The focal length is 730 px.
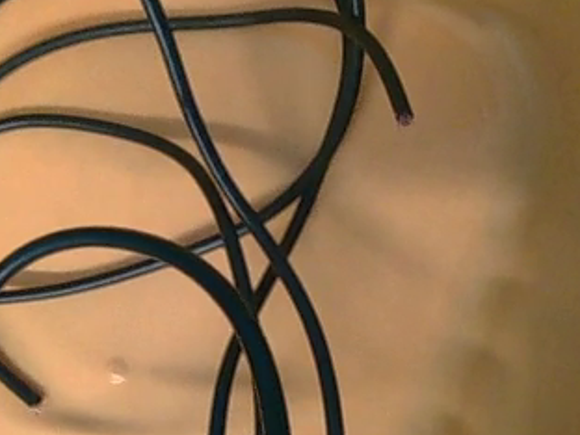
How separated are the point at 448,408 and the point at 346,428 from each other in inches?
0.90

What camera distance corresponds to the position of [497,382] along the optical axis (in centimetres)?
14.1

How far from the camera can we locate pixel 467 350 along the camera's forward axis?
154mm

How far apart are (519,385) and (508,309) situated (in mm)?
22

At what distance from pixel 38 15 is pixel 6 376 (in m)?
0.085

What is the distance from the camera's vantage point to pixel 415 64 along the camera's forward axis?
160 millimetres

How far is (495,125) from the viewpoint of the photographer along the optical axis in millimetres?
156

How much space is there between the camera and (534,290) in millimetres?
140

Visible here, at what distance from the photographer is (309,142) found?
163 millimetres

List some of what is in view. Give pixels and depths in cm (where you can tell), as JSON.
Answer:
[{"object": "yellow tub", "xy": [571, 51], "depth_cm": 13.6}, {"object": "black cables", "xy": [145, 144]}]

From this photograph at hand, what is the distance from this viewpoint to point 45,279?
169mm

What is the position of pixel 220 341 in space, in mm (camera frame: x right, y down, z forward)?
(-16, 28, 164)

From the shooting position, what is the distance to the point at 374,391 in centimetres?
16.0

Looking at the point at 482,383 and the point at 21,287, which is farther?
the point at 21,287

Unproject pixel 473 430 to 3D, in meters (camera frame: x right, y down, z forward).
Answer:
(0.036, 0.042, 0.143)

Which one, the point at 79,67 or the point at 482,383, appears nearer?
the point at 482,383

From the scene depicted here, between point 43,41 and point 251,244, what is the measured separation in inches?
2.69
